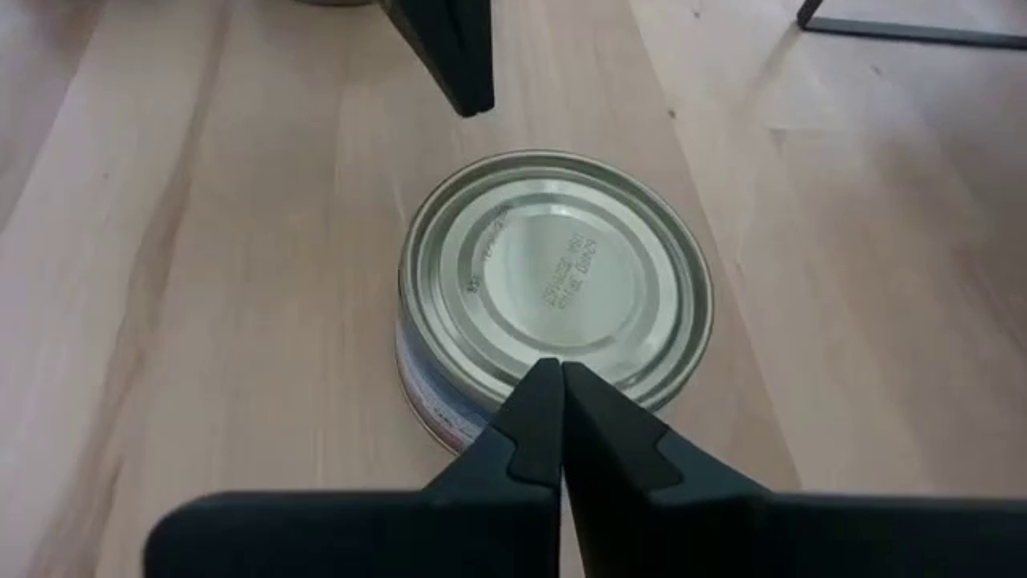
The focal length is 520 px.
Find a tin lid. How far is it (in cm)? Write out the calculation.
Position in the image: (554, 265)
Opposite edges: (400, 280), (708, 280)
Size in the image = 708 − 400 = 308 px
Real size ≈ 7.7 cm
Depth = focal length × real size / size in the image = 520 × 7.7 / 308 = 13.0 cm
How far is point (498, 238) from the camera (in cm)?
12.9
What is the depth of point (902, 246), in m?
0.21
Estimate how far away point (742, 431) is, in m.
0.16
